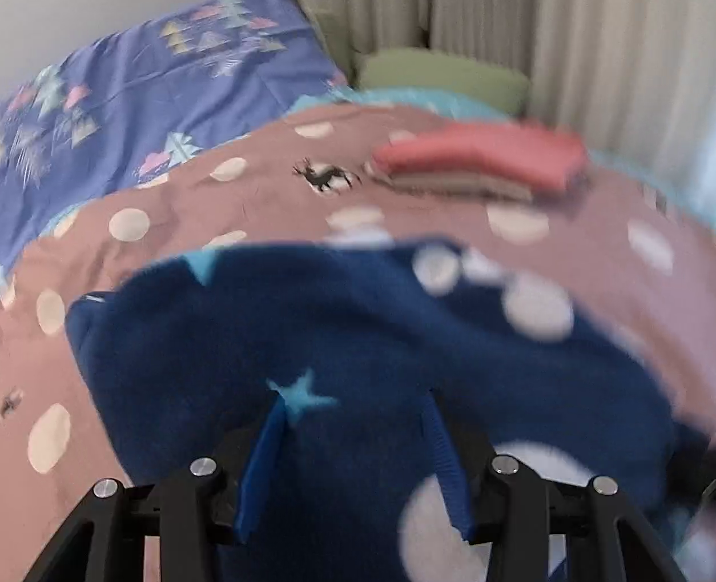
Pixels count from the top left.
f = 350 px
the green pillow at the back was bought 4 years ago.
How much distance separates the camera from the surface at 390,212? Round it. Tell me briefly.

Maybe 39 centimetres.

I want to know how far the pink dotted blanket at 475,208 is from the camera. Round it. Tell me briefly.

Somewhere near 37 centimetres.

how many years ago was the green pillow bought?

4 years ago

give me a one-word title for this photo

bedding

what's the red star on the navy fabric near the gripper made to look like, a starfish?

the star on the navy fabric is actually light blue, not red.

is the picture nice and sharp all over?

no, it's blurry in places

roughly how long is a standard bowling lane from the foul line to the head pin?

it's about 60 feet, or roughly 18 metres.

